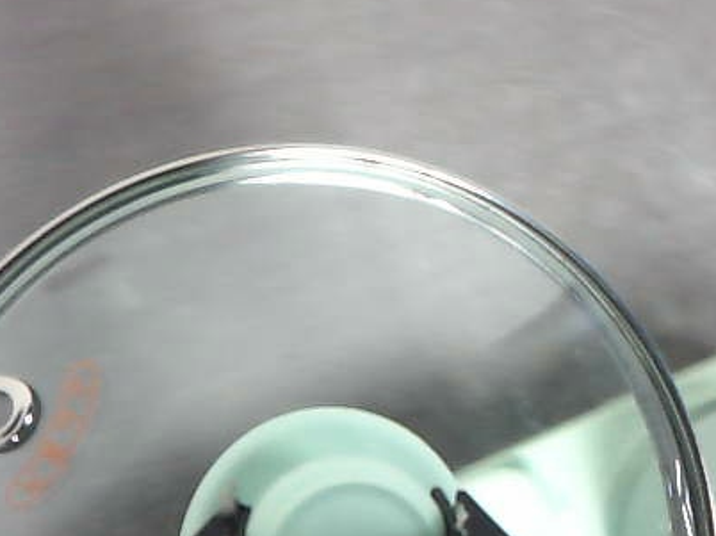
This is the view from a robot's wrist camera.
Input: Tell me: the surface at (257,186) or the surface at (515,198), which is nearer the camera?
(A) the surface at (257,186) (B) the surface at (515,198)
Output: (A)
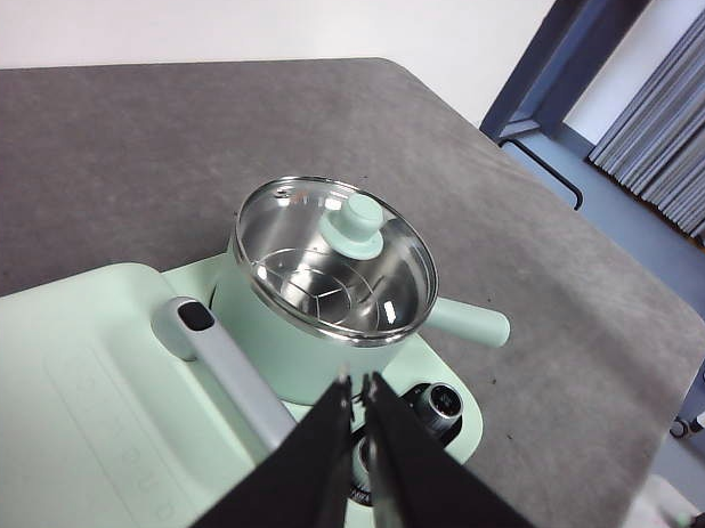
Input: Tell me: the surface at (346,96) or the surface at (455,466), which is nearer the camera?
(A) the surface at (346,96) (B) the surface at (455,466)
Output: (B)
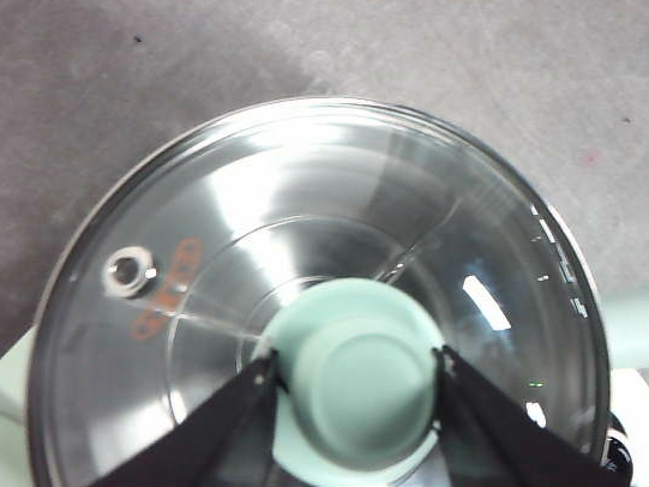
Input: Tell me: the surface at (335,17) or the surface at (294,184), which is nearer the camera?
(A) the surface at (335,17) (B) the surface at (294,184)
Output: (B)
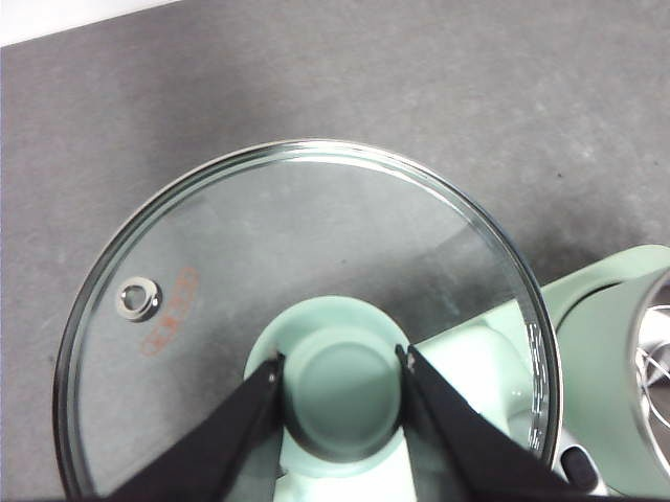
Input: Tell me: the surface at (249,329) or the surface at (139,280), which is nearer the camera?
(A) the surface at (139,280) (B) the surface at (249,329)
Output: (A)
